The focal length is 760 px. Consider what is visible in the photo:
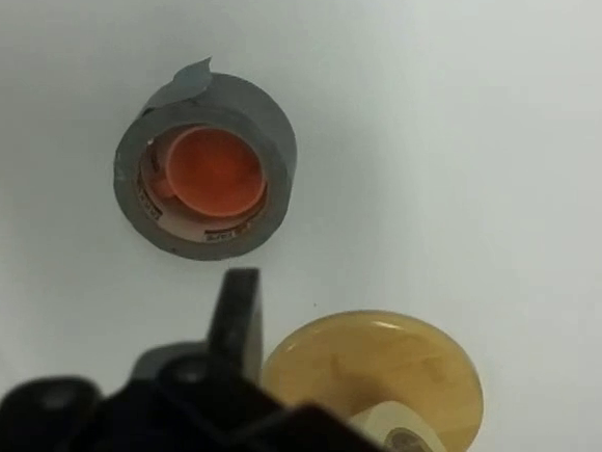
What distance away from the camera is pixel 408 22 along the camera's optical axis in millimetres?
428

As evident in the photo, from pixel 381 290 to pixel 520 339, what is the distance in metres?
0.105

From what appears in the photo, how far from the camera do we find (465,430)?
0.558 meters

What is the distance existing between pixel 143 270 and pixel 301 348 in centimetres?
12.2

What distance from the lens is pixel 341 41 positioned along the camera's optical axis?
1.434 feet

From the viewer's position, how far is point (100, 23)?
1.460 ft

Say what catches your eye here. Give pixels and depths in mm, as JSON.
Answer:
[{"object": "stand", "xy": [401, 345], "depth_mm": 525}]

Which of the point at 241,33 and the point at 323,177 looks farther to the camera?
the point at 323,177

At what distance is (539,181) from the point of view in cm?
47.1

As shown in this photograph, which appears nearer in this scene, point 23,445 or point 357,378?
point 23,445

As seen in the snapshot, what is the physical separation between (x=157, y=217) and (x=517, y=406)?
0.994 ft

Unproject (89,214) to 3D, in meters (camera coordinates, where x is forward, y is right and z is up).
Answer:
(0.511, -0.141, 0.008)

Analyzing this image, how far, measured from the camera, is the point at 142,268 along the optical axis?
0.529 m

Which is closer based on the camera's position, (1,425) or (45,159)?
(1,425)

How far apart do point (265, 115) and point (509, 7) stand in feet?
0.489

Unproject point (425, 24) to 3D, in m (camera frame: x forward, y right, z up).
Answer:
(0.428, 0.071, 0.115)

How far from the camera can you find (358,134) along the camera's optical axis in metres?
0.465

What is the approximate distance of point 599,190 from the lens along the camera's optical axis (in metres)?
0.471
